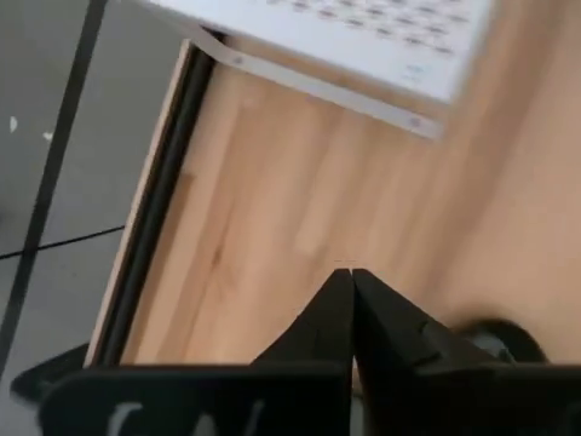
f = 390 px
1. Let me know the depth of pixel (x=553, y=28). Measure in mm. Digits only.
287
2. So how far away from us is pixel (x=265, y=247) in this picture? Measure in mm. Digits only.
363
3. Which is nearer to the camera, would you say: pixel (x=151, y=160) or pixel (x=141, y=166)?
pixel (x=151, y=160)
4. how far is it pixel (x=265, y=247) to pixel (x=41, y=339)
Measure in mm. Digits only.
1547
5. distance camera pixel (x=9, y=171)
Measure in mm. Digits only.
1547
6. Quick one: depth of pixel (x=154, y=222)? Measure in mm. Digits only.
388
